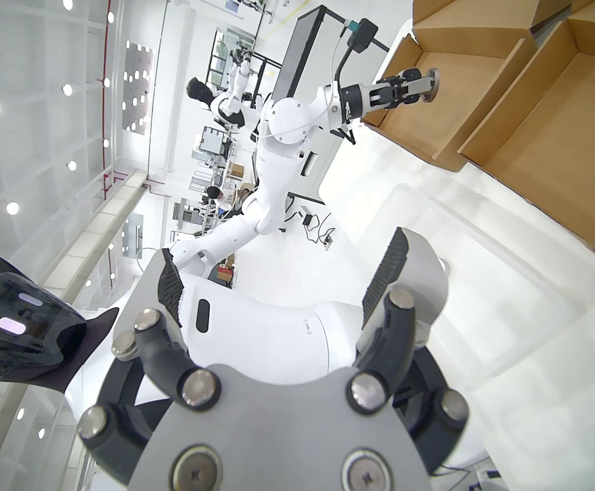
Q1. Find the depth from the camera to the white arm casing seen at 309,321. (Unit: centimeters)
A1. Approx. 49.8 centimeters.

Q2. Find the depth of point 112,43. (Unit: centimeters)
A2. Approx. 347.0 centimeters.

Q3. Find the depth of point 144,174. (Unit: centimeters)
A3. Approx. 490.9 centimeters.

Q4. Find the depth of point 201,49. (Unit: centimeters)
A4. Approx. 376.3 centimeters.

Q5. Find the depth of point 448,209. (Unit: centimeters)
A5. Approx. 40.2 centimeters.

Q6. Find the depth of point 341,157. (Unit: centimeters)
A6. Approx. 79.1 centimeters.

